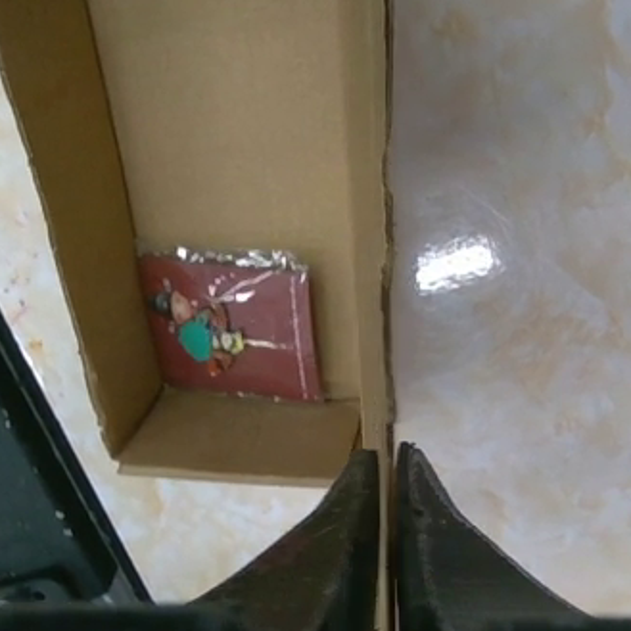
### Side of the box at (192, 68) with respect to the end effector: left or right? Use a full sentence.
To reach the box, the hand has to go left.

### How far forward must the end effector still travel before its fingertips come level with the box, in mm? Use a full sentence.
The approach depth from the fingertips to the box is about 161 mm.

